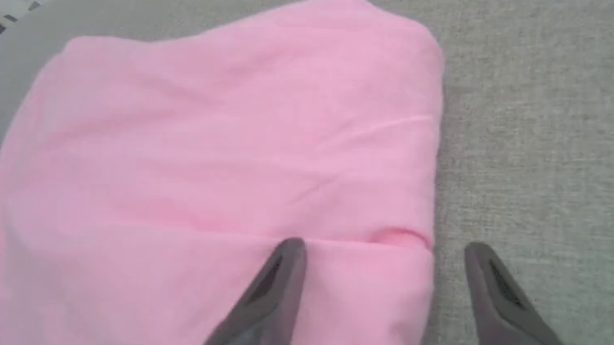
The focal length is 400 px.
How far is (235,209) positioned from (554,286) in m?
0.093

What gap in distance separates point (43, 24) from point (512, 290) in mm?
477

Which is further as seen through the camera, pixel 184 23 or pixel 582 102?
pixel 184 23

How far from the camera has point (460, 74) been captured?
0.147m

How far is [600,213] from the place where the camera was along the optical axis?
3.92 inches

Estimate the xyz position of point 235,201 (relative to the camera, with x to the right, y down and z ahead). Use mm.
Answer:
(-21, 9, 126)

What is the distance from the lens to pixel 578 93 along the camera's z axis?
120 mm

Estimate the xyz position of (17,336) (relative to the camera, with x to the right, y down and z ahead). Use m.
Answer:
(-0.096, 0.055, 0.143)

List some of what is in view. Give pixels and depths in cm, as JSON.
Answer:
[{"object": "garment", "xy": [207, 192], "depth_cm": 13.0}]

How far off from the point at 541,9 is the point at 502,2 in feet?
0.054

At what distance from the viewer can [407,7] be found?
18.0cm

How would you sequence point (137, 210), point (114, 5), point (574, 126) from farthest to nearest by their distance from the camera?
point (114, 5) → point (137, 210) → point (574, 126)

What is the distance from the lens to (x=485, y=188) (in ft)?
0.392

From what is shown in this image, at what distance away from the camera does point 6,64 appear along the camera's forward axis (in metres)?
0.417

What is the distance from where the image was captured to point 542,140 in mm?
118

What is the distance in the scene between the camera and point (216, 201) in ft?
0.421

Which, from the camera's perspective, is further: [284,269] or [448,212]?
[448,212]
